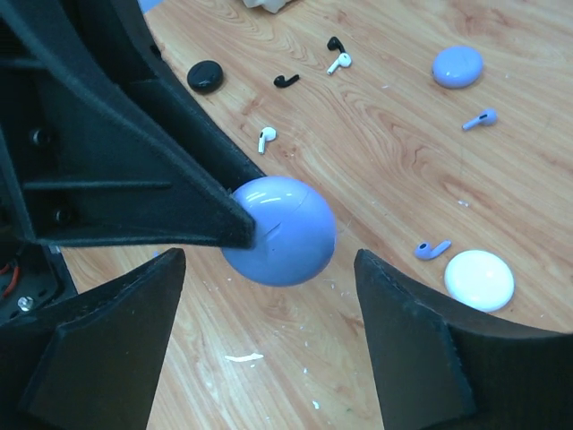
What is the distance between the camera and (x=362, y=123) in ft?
1.263

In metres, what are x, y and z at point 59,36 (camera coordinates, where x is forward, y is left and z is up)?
(0.102, 0.066, 0.052)

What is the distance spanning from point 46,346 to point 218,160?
95mm

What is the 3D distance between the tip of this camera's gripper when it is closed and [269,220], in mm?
26

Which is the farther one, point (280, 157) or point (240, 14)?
point (240, 14)

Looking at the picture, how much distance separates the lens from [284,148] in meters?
0.394

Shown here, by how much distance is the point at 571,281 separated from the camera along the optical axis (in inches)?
10.76

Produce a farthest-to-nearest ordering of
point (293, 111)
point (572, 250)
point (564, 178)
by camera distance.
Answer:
point (293, 111)
point (564, 178)
point (572, 250)

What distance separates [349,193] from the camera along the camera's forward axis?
351 mm

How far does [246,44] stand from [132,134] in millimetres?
433

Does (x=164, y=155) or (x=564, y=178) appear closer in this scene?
(x=164, y=155)

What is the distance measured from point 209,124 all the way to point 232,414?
249 mm

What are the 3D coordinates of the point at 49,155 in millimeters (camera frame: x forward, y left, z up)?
(123, 83, 20)

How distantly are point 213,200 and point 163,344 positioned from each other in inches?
2.16

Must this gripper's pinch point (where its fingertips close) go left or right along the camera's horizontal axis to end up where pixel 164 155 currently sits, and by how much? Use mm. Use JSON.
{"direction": "left", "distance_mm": 33}

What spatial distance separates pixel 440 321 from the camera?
0.249 ft

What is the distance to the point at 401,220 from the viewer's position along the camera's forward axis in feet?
1.071

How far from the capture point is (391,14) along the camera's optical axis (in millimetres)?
451

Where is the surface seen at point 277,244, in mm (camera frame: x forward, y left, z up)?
(132, 2, -12)

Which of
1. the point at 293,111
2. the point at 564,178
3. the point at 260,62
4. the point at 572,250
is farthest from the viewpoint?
the point at 260,62

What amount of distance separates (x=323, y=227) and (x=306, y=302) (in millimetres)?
196

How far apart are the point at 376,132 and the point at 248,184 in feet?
0.908

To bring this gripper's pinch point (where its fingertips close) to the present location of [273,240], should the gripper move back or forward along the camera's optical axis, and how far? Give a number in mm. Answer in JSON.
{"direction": "back", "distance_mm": 18}

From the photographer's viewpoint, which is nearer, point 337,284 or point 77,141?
point 77,141

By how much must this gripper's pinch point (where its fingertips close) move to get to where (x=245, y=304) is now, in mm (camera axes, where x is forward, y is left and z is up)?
(176, 29, -66)

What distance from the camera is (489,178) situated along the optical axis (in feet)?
1.066

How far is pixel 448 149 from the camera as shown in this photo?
1.141ft
